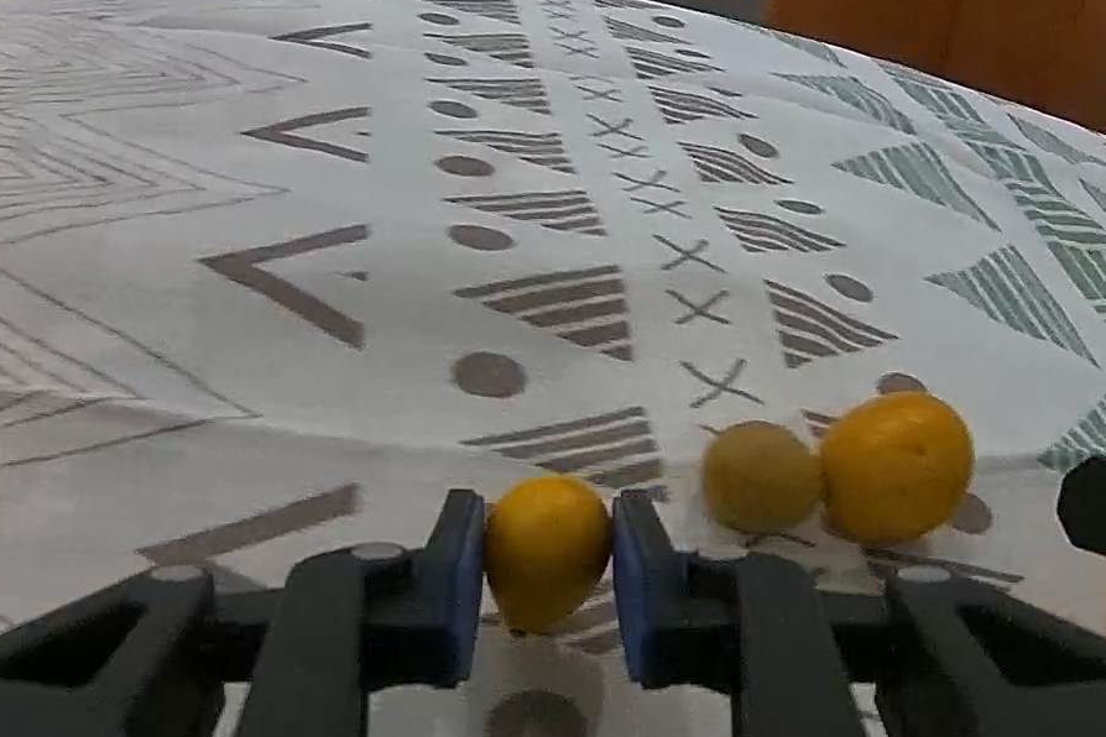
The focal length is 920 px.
A curtain drawn sideways across the camera's view hides the bigger orange at (897, 468) sooner than the small orange fruit at (547, 548). Was it drawn from the right or left? right
To drag the small orange fruit at (547, 548) away from the bigger orange at (897, 468), should I pull it rightward in the picture? no
If someone wrongly assumed the small orange fruit at (547, 548) and the bigger orange at (897, 468) were equally far from the camera, would they underestimate or overestimate how big the small orange fruit at (547, 548) is compared with the bigger orange at (897, 468)? overestimate
Pushing the yellowish fruit at (763, 477) from its left side in the image, would it travel toward the edge or the middle of the photo? the edge
A shout from the camera bounces off each object. Which of the bigger orange at (897, 468) or the small orange fruit at (547, 548) sends its echo back slower? the bigger orange
